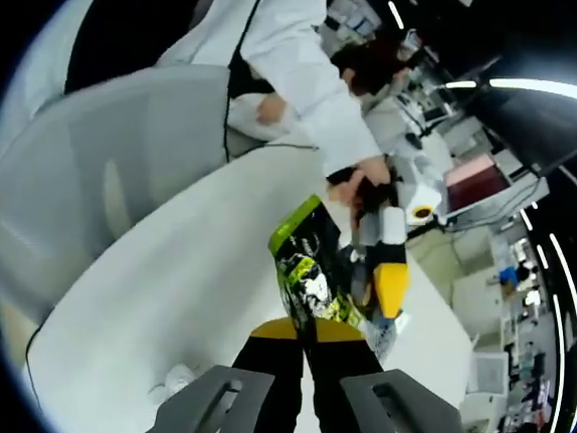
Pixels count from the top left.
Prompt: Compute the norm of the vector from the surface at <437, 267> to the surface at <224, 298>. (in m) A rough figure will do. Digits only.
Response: 2.82

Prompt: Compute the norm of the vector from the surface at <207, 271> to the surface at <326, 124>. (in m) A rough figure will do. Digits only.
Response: 0.25

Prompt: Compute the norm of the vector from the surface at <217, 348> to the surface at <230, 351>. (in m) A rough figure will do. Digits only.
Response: 0.02

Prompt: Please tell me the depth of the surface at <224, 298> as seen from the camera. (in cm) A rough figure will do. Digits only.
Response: 27

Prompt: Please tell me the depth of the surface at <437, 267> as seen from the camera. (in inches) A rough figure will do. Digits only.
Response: 86

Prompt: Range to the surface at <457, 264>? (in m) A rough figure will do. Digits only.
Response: 2.64

